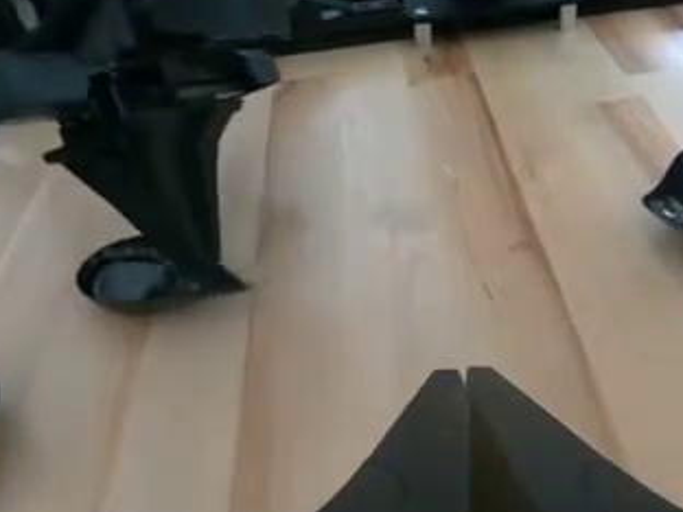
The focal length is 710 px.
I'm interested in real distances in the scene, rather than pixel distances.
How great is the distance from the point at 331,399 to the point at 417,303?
0.203ft

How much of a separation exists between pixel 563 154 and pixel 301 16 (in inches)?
9.55

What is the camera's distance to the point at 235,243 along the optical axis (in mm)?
366

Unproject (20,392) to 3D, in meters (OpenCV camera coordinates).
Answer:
(-0.134, 0.058, 0.306)

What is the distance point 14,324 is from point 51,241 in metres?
0.065

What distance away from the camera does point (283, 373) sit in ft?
0.962

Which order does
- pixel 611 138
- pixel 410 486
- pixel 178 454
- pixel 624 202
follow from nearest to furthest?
pixel 410 486 → pixel 178 454 → pixel 624 202 → pixel 611 138

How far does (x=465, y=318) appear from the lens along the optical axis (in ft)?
0.987

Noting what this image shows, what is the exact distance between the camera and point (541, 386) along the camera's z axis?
26.7 centimetres

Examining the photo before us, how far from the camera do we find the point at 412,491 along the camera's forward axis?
0.216 feet

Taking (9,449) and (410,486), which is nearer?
(410,486)

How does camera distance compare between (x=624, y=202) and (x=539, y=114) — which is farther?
(x=539, y=114)

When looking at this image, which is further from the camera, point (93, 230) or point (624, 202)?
point (93, 230)

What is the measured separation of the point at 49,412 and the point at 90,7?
161 millimetres

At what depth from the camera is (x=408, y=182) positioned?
0.387 meters

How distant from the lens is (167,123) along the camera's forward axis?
316mm

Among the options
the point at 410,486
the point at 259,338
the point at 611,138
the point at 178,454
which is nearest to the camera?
the point at 410,486

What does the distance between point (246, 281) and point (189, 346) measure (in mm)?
45

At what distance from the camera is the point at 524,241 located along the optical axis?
1.095 feet

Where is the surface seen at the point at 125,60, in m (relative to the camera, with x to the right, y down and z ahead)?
(-0.083, -0.076, 0.286)

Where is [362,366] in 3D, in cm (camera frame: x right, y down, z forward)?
(0.9, 4.5, 28.9)

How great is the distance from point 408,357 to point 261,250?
0.106 meters

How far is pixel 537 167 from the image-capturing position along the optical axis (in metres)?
0.381
